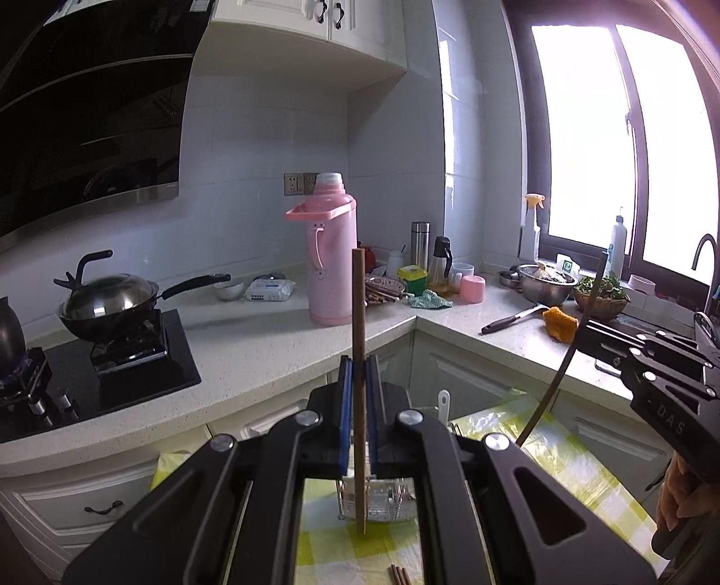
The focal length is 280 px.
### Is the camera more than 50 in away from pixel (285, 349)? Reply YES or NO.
NO.

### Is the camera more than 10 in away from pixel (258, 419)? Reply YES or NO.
YES.

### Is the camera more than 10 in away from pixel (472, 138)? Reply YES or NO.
YES.

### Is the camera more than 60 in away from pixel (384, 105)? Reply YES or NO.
NO.

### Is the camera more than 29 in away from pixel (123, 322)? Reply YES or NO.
NO.

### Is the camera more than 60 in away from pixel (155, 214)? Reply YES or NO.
NO.

